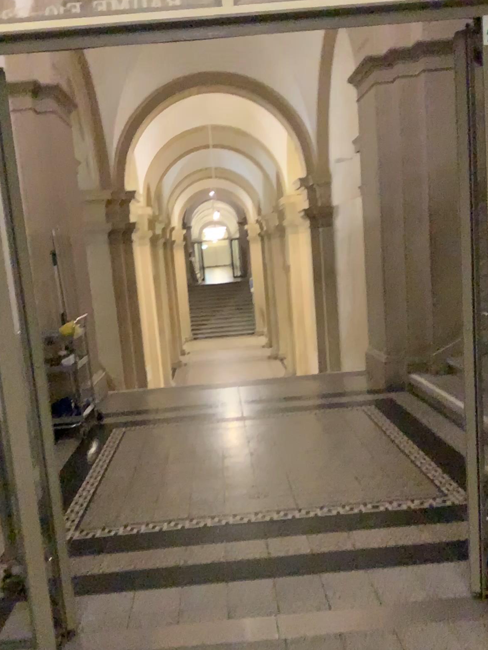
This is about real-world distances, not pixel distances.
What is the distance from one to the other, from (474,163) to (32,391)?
5.81ft

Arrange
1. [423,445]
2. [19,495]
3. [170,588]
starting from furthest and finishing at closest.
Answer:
[423,445]
[170,588]
[19,495]

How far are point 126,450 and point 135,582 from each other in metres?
2.02

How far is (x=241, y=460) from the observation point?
14.7ft

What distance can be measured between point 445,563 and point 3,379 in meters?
2.00

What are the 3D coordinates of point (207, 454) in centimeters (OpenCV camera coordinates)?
(-26, 92, 466)

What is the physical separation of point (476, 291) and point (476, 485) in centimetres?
76

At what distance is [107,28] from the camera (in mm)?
2180

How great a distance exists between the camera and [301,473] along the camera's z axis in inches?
164

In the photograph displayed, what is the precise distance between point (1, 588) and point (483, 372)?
227 cm

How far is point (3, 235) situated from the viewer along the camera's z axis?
7.31 feet

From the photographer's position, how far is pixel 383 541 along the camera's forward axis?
312cm

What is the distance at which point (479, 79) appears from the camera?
2.27 m

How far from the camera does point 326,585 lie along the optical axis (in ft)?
9.04

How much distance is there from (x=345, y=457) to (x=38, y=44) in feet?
10.4

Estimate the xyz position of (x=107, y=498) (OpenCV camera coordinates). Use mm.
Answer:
(-827, 1050, 3956)

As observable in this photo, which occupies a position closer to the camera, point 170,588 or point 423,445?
point 170,588

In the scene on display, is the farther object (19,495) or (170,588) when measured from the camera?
(170,588)

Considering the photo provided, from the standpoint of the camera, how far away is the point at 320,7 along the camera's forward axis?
2.18 m

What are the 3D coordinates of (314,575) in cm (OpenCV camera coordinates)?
(31, 110, 285)

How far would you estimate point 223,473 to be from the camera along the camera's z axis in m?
4.26

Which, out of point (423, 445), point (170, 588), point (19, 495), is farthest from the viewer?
point (423, 445)
